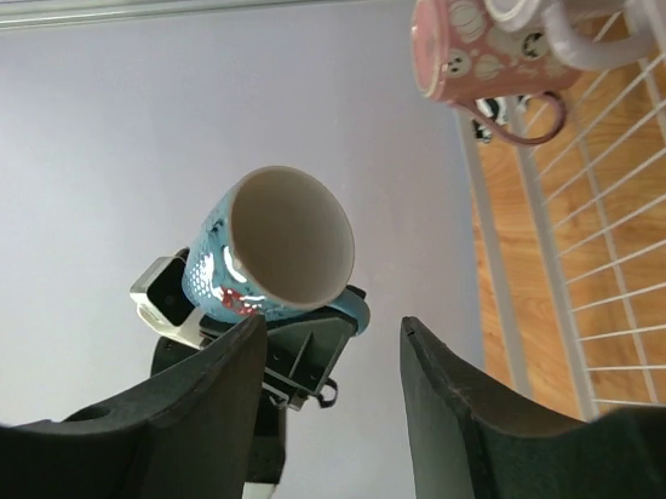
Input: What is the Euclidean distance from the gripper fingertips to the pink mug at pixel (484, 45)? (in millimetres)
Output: 275
